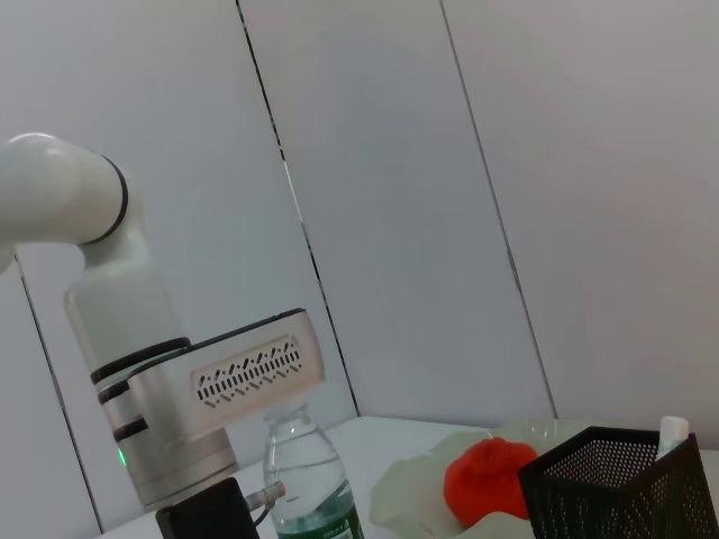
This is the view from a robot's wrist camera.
Q: Distance from camera: which is greater, the pen holder located at x=612, y=489 or the bottle located at x=306, y=477?
A: Seen from the camera, of the pen holder located at x=612, y=489 and the bottle located at x=306, y=477 the further one is the bottle.
Q: What's the distance from my viewpoint to the spot at x=118, y=313, in cm?
A: The spot at x=118, y=313 is at a depth of 40.0 centimeters.
Q: How far back from the lens is the spot at x=374, y=211, in cm?
A: The estimated depth of the spot at x=374, y=211 from the camera is 93.9 centimeters.
Q: Quick one: depth of the spot at x=609, y=395, in cm?
A: The range from the camera to the spot at x=609, y=395 is 69.4 centimeters.
Q: i need the depth for the spot at x=307, y=190
In cm, please.
A: From the lens, the spot at x=307, y=190 is about 105.6 centimeters away.
Q: distance from camera to the spot at x=544, y=110, in cm?
A: The camera is separated from the spot at x=544, y=110 by 68.1 centimeters.
Q: Is the spot at x=695, y=382 nearer to the point the photo was taken from than the spot at x=397, y=258? (yes/no)
A: Yes
